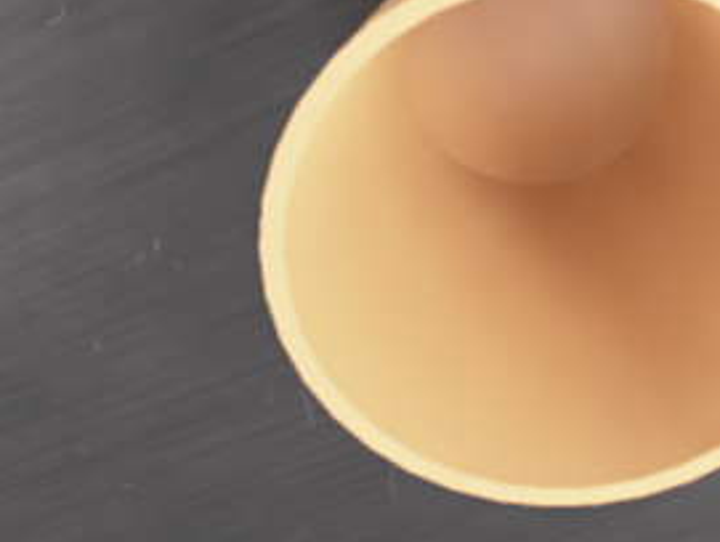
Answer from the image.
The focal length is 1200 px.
Operator: How far does the cup at (569, 219) lie from the point of view of this shot, in metres? Digits only.
Robot: 0.234
Operator: What is the true 3D distance from point (35, 455) to the cup at (569, 219), in metres? Digits only.
Robot: 0.143
Operator: What is the distance between the camera and point (630, 445), in metres? Digits only.
Robot: 0.183
Operator: Camera distance of point (686, 59), in metres? Digits only.
Robot: 0.221
Operator: Tell me the distance from the viewpoint to point (35, 455). Report lengths in metres. Digits only.
Robot: 0.295
Operator: What's the range from the camera to point (492, 184), in metres? Digits only.
Robot: 0.244
Operator: Work out how far point (630, 445) is from point (492, 184). Report lengths in metres. Digits only.
Robot: 0.077
Operator: Distance between point (553, 1) and point (686, 59) please
Report lengths in metres. Digits only.
Robot: 0.028
